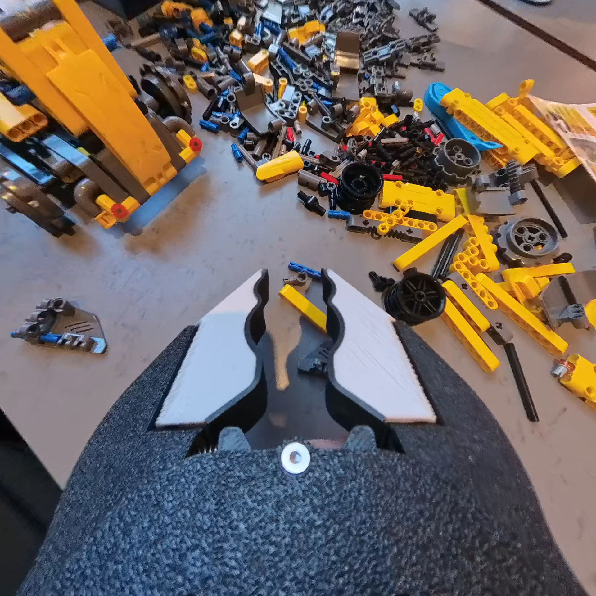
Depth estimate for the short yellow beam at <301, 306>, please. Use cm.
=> 15.5cm
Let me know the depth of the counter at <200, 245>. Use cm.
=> 17.0cm
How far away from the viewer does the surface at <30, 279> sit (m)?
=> 0.152m
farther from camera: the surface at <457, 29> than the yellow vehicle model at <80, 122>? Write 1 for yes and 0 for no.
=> 1
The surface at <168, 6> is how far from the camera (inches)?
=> 9.1in
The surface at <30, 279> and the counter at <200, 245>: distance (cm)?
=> 10.1cm
